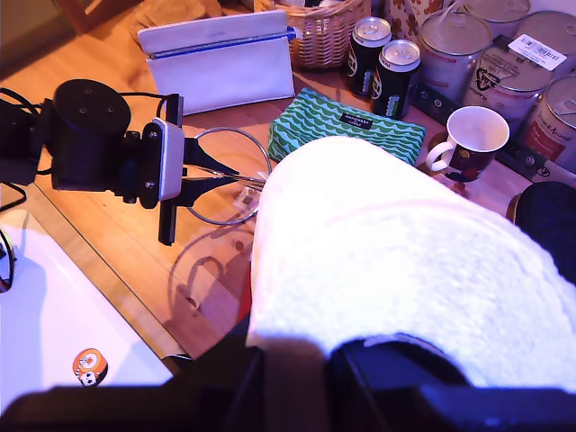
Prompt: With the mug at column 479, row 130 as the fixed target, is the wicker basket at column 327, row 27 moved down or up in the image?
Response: down

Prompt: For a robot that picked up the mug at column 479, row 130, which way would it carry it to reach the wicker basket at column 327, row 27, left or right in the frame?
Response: left

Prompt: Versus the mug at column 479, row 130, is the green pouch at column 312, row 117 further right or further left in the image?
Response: left

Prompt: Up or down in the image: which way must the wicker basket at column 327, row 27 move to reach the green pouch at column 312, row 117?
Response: down

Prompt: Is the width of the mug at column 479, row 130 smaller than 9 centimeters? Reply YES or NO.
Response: YES

